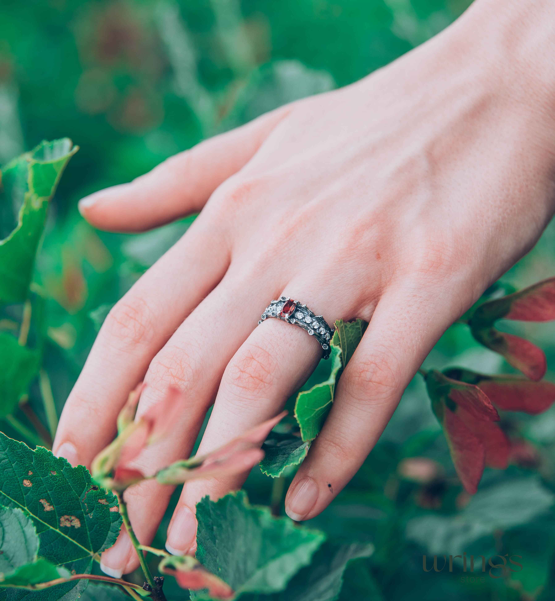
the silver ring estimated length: 0.7 in
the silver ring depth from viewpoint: 6.4 in
